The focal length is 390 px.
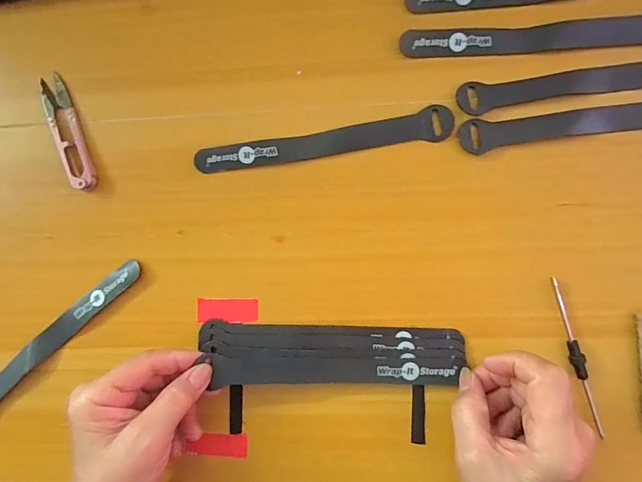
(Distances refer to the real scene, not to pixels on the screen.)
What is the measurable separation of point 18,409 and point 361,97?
378 mm

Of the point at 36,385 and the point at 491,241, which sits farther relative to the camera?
the point at 36,385

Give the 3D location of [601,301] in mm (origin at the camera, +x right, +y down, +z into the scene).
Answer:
(201, 43, 280)

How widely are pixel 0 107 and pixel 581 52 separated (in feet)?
1.526

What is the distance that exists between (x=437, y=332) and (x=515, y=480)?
99 millimetres

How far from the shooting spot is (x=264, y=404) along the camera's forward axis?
1.002 feet

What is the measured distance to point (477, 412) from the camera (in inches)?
9.83

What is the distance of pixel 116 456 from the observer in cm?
23.3

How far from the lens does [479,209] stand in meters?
0.289

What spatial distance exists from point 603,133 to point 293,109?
0.738 ft

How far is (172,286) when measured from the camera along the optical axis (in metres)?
0.312

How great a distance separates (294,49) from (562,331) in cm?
29.0

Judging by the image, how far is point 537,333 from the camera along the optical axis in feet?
0.924

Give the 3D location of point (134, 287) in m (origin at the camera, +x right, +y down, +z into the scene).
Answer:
(-0.150, 0.037, 0.315)

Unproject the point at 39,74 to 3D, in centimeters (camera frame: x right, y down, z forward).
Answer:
(-23.4, -13.9, 32.6)

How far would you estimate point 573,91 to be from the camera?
0.283 meters

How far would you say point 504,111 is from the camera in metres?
0.288

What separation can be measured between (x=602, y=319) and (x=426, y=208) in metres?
0.148

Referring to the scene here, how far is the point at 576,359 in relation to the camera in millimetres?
275
